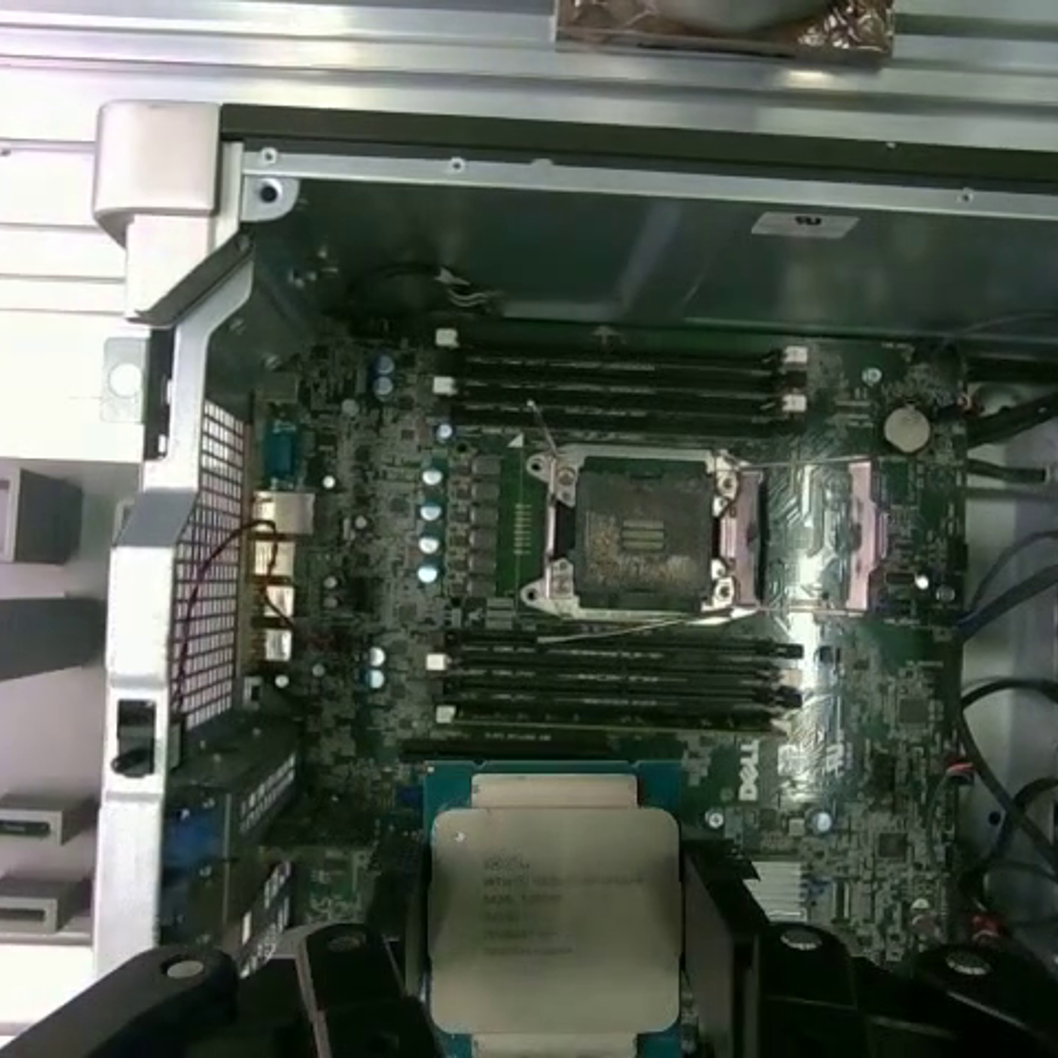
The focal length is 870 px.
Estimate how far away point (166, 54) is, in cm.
40.4
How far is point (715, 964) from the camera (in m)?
0.118
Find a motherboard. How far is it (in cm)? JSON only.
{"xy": [565, 541], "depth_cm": 37.9}
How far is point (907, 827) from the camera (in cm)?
38.0
